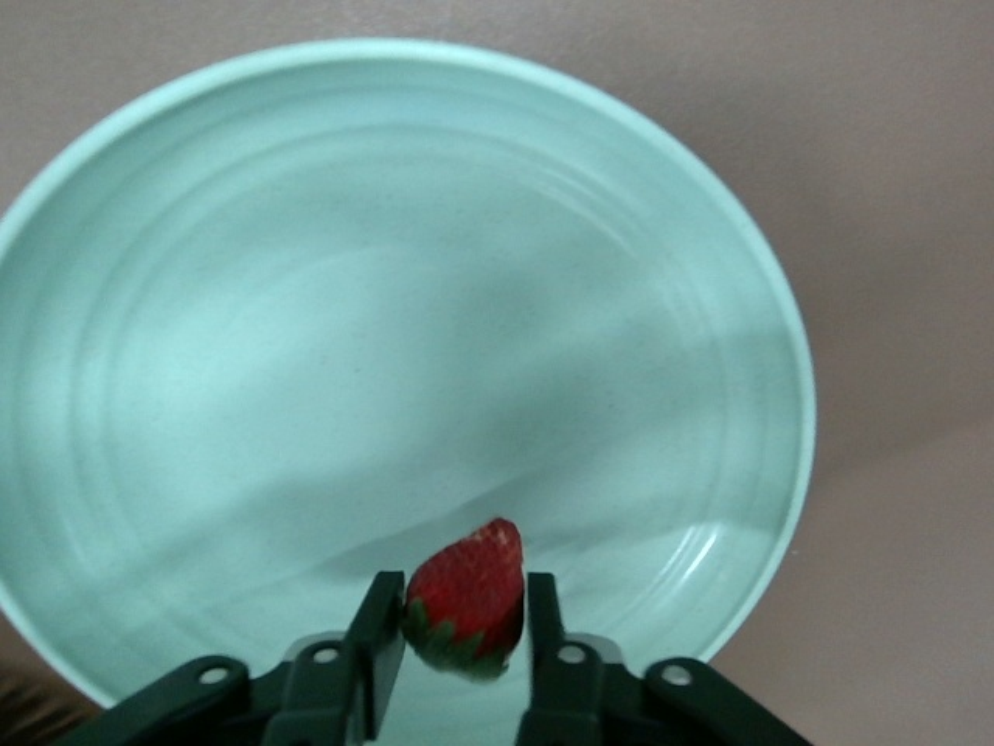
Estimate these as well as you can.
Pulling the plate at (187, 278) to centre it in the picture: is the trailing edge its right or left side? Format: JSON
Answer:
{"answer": "left"}
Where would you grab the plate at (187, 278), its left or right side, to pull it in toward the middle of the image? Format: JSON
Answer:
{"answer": "right"}
